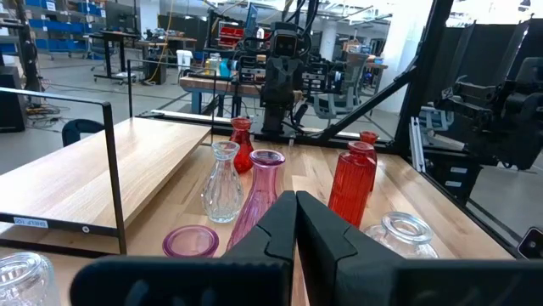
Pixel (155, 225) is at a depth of 37.0 centimeters.
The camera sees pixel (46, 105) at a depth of 341.3 centimeters.
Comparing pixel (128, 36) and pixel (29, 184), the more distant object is pixel (128, 36).
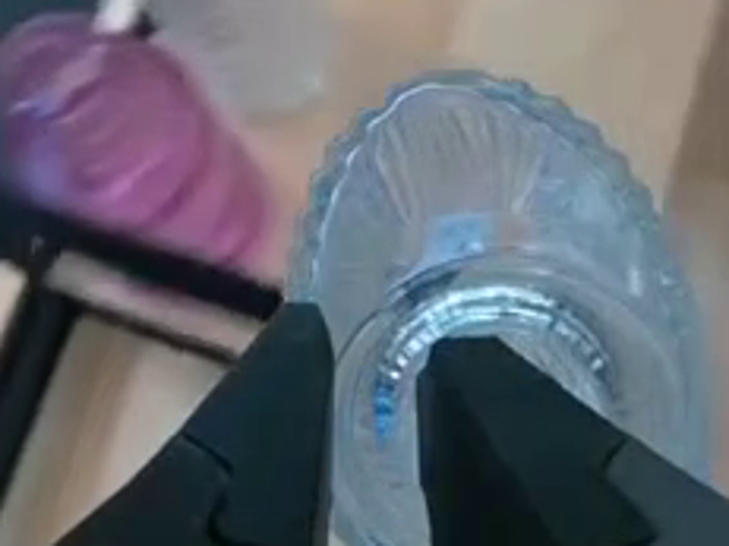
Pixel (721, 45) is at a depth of 41.2 centimeters.
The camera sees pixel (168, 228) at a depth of 29.6 centimeters.
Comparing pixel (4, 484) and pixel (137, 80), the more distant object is pixel (4, 484).
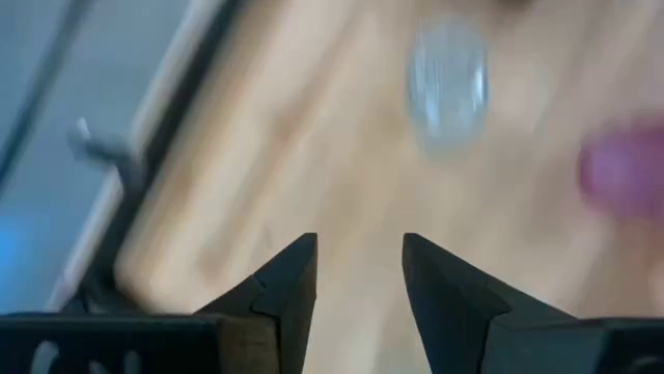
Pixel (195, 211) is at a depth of 30.0 centimeters.
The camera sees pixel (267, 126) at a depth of 28.6 centimeters.
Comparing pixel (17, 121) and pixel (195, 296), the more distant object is pixel (17, 121).
